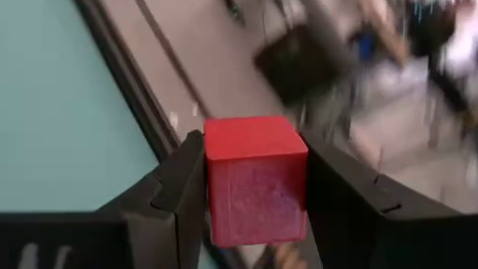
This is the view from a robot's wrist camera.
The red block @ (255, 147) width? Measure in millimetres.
A gripper closing on the red block @ (255, 147) needs an opening of about 26 mm.

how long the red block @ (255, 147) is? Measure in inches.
Taking its longest dimension, the red block @ (255, 147) measures about 1.5 in.

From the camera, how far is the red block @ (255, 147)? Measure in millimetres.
Seen from the camera, the red block @ (255, 147) lies at a depth of 91 mm.

